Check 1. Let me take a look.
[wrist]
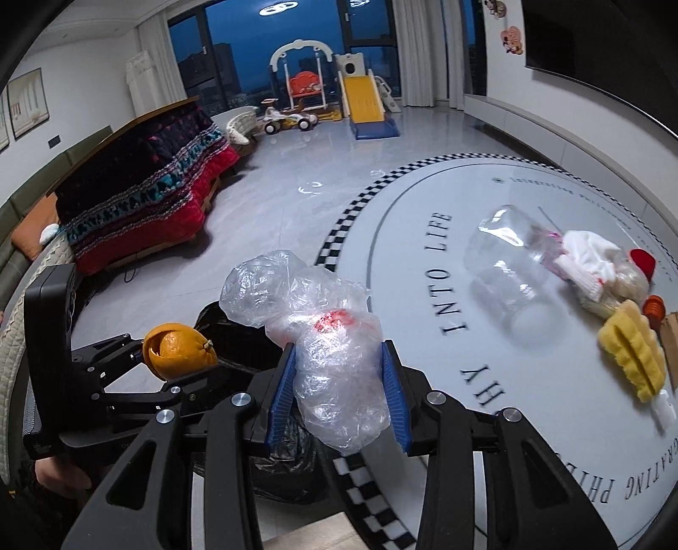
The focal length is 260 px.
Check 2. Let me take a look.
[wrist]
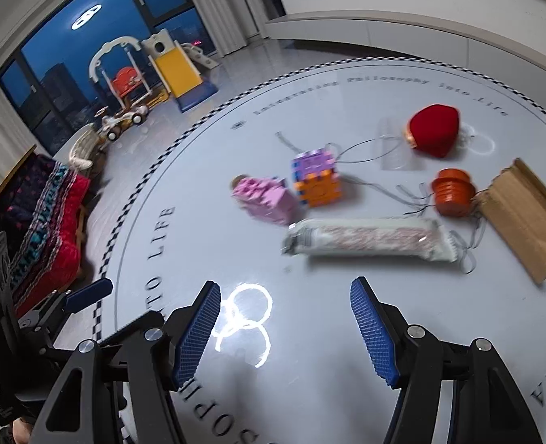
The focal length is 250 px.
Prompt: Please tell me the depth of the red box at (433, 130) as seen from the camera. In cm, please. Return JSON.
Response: {"answer_cm": 21.2}

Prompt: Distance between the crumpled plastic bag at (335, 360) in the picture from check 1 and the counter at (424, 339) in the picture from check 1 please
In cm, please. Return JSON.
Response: {"answer_cm": 12.4}

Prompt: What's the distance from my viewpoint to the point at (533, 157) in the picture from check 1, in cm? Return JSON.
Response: {"answer_cm": 151.2}

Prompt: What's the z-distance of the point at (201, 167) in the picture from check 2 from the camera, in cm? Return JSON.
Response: {"answer_cm": 36.3}

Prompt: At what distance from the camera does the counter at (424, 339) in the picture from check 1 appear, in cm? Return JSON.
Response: {"answer_cm": 20.5}

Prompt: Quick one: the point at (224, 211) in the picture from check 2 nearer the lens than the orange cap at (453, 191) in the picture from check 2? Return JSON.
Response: {"answer": false}

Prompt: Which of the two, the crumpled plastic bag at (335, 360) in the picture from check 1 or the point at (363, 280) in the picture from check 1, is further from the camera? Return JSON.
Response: {"answer": "point at (363, 280) in the picture from check 1"}

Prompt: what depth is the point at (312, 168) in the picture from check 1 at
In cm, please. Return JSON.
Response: {"answer_cm": 150.8}

